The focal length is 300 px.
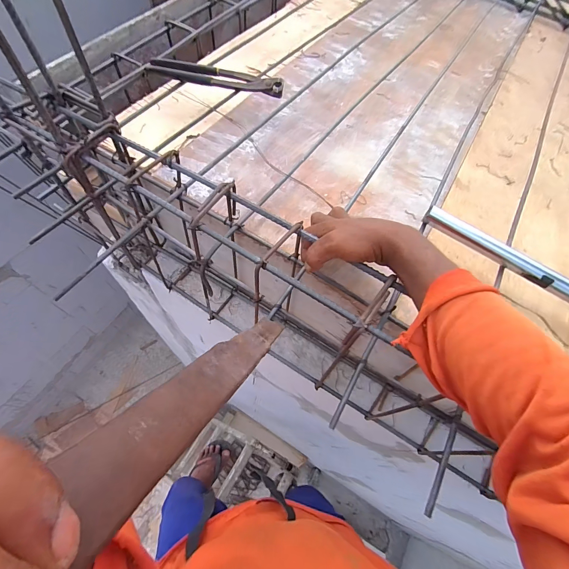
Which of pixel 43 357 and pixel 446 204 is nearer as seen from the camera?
pixel 446 204

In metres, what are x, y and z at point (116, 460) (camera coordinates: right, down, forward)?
(-0.056, 0.058, 0.101)

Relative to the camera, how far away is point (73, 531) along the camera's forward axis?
73 millimetres

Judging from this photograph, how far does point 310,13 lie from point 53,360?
2.375 m

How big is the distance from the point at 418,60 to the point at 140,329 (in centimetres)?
258.3

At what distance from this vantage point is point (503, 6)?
2.661 ft

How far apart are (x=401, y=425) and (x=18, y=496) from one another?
1.875 ft

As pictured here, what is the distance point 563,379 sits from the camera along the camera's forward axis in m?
0.211

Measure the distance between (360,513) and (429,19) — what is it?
279.3 cm

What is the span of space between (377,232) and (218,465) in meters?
1.144

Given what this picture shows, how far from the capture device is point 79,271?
1934mm

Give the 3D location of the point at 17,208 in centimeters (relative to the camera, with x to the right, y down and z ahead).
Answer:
(-118.8, -33.9, 135.7)

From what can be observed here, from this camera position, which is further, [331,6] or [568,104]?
[331,6]

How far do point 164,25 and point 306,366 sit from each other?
71.7 cm

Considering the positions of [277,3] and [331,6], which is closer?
[331,6]

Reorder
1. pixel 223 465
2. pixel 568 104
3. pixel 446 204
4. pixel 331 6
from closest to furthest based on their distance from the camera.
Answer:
pixel 446 204, pixel 568 104, pixel 331 6, pixel 223 465

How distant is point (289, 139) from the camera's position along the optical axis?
1.741ft

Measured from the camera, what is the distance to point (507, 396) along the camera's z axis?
0.735 ft

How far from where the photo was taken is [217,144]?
1.651 feet

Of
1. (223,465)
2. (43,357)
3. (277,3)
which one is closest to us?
(277,3)

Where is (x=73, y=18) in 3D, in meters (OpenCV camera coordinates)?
(-0.805, -1.013, 1.160)

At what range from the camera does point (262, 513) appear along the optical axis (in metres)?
0.475

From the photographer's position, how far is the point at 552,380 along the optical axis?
0.211 meters
